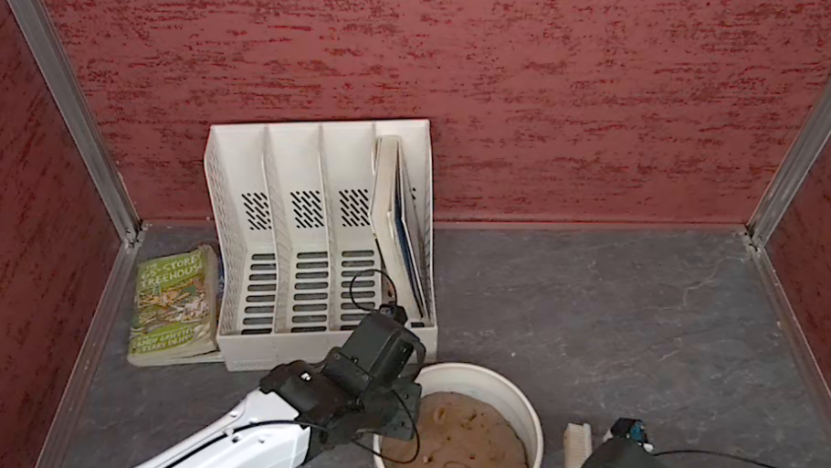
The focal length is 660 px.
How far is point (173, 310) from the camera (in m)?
1.06
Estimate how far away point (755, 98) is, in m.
1.06
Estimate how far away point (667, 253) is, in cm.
120.5
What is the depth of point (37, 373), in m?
0.99
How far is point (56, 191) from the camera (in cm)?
104.5
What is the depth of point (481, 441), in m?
0.84
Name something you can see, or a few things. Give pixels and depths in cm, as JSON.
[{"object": "book in file rack", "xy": [401, 233], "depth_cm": 92.0}, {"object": "green paperback book", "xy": [173, 318], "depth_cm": 104.9}, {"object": "white file organizer rack", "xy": [329, 226], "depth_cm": 113.9}]
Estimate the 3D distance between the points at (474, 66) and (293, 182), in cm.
33.6
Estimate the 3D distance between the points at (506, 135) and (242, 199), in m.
0.46
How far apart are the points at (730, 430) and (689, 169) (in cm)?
46.4
